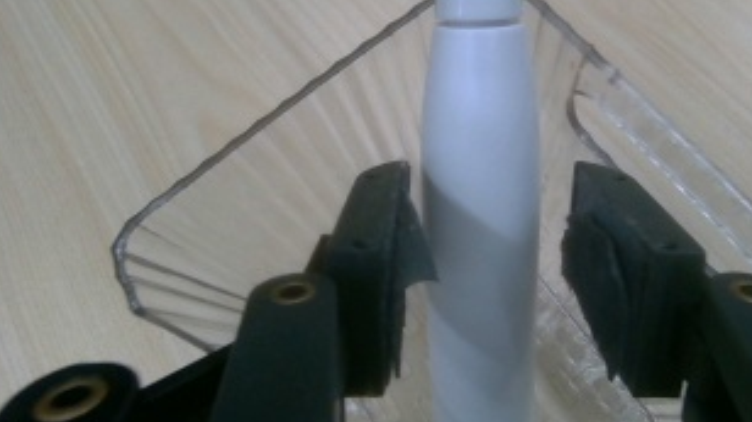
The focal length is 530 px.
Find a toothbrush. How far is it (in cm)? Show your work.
Position in the image: (479, 89)
Edges: (423, 168), (538, 168)
Span in the image = 538 − 423 = 115 px
True span ≈ 1.9 cm
Distance from the camera = focal length × true span / span in the image = 530 × 1.9 / 115 = 8.8 cm
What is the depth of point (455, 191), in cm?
8.5
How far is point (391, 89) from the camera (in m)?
0.233
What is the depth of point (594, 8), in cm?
23.9
